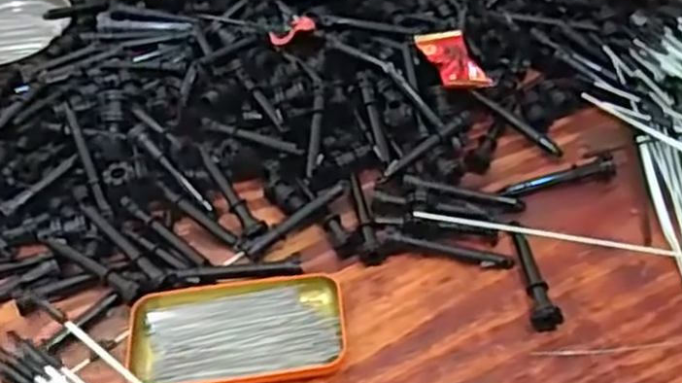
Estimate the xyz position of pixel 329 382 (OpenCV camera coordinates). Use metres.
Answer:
(-0.007, 0.127, 0.518)

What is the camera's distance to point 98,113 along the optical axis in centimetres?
70.0

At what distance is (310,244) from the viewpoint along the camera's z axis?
60.0 cm

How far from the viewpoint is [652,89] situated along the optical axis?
0.66 meters

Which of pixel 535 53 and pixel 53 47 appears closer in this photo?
pixel 535 53

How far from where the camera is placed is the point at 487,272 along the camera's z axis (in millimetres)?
575

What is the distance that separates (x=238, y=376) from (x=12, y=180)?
26.2cm

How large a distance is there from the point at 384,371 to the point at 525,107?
0.28 meters

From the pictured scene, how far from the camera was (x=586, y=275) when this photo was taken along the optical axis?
56.5 centimetres

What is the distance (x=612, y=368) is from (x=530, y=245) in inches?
4.37

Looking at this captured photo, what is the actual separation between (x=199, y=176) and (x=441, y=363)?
0.825ft

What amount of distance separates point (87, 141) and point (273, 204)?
0.16 meters

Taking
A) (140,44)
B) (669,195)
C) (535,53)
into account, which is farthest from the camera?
(140,44)

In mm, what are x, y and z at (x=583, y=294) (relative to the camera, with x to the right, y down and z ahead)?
(174, 74, 555)

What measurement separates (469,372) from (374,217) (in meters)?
0.15

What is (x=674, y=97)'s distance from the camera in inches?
25.49

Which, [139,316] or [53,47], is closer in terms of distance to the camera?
[139,316]

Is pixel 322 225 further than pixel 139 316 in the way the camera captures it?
Yes

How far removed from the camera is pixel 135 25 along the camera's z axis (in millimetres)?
822

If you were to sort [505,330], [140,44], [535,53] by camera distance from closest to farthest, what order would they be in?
1. [505,330]
2. [535,53]
3. [140,44]

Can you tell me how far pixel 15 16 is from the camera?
2.770 ft

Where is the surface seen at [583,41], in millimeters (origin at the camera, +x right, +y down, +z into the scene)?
(221, -137, 705)

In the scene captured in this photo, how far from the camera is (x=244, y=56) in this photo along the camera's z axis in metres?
0.72
